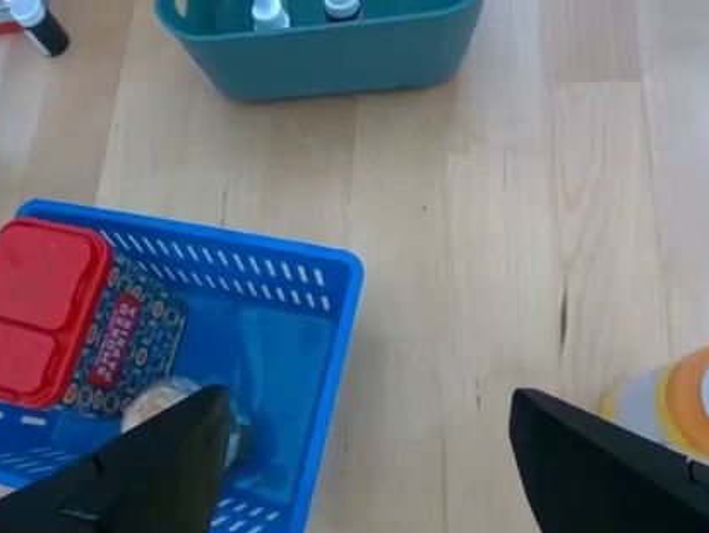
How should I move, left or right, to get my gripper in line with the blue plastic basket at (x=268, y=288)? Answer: To grasp the blue plastic basket, the jaws have to slide left.
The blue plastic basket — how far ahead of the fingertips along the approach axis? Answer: In the pointing direction, the distance still to close between the jaws and the blue plastic basket is 14 centimeters.
